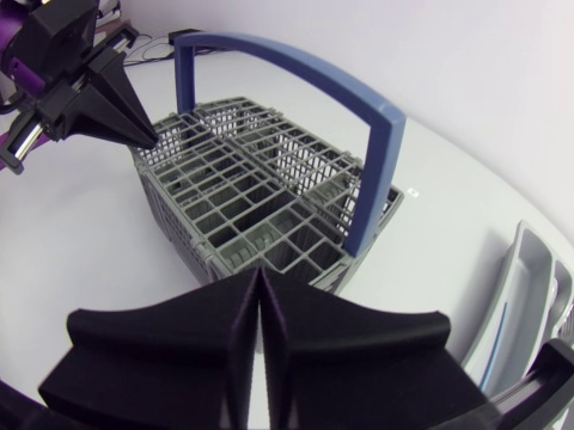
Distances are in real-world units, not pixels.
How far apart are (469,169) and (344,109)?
30.4 cm

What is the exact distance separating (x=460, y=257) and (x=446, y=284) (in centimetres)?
5.9

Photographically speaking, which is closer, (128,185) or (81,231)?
(81,231)

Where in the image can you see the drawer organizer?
[537,299]

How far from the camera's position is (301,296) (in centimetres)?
6.8

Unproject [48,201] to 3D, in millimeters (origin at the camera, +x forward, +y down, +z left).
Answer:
(306, -16, 373)

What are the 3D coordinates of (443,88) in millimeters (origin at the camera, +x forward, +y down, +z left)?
(495, -277, -361)

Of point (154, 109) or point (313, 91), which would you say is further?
point (313, 91)

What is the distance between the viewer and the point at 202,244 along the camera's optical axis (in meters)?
0.14

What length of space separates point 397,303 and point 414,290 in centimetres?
3.0

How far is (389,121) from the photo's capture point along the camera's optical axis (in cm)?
10.9

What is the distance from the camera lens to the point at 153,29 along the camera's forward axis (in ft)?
4.17

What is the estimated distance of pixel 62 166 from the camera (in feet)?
1.18

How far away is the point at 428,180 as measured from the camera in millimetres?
423

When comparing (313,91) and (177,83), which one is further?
(313,91)

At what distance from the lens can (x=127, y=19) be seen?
4.920 ft

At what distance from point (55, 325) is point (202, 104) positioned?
294 mm

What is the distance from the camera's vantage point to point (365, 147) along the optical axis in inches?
18.37
